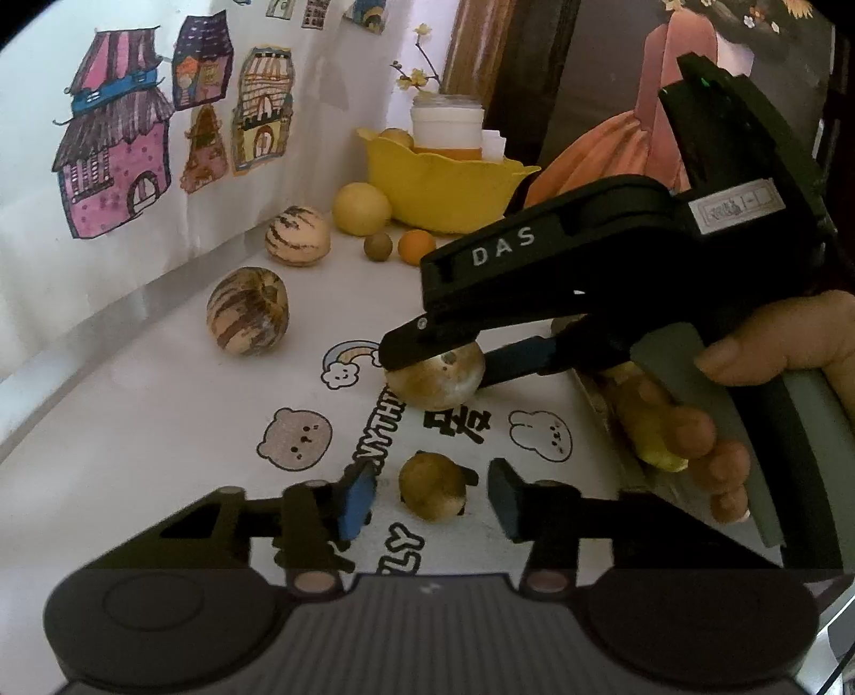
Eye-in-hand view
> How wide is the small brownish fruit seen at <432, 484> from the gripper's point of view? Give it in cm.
Around 2.6 cm
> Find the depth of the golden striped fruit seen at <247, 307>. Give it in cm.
Around 18.7 cm
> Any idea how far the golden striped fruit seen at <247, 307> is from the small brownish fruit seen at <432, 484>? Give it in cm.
Around 12.7 cm
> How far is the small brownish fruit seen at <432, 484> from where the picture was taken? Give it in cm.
Around 14.9 cm
